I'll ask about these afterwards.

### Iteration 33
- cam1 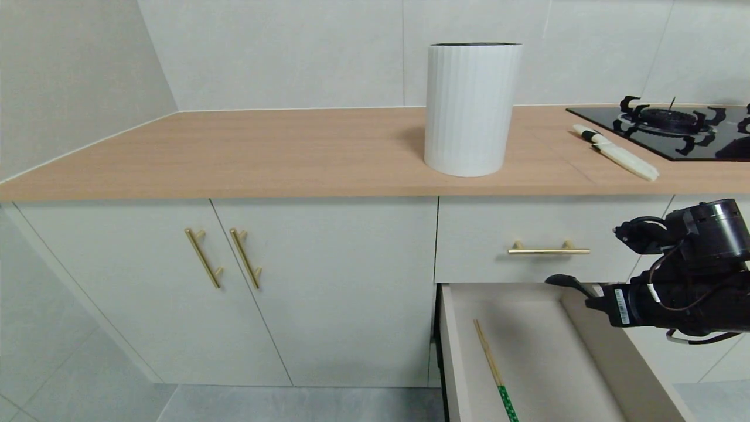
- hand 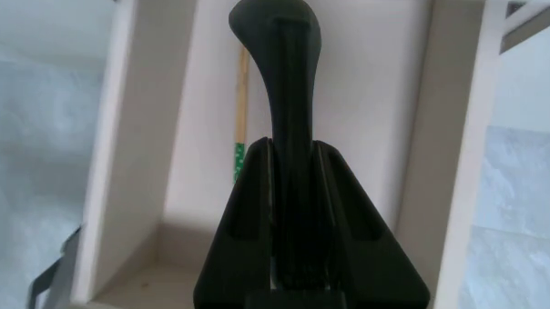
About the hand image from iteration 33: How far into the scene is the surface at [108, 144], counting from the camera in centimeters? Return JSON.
{"value_cm": 29}

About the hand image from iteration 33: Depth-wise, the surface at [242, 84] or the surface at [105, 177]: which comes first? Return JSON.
{"value": "surface at [105, 177]"}


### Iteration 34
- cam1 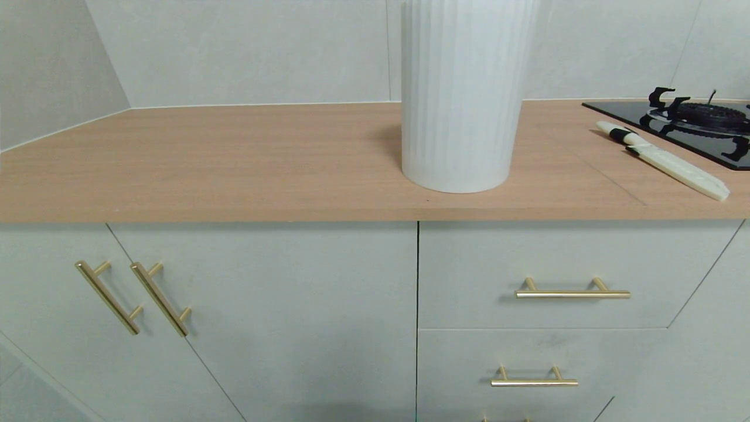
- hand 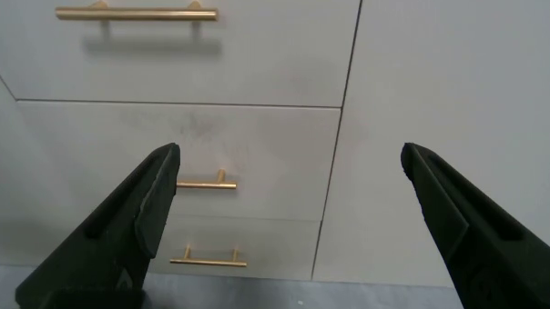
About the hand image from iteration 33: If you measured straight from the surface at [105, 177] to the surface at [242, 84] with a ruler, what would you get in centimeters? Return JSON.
{"value_cm": 22}

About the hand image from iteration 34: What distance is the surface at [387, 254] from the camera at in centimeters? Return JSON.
{"value_cm": 55}

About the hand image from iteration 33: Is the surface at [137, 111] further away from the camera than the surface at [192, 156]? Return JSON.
{"value": false}

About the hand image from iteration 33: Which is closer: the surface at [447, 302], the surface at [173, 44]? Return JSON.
{"value": "surface at [447, 302]"}

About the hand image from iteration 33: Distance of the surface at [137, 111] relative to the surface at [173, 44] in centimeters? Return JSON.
{"value_cm": 11}

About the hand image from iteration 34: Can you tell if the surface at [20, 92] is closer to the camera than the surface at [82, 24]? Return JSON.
{"value": false}

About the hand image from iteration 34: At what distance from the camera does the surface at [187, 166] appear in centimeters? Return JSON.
{"value_cm": 40}

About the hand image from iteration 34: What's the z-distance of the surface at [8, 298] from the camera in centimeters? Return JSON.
{"value_cm": 71}

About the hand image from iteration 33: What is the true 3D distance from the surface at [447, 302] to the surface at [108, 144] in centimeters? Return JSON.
{"value_cm": 35}

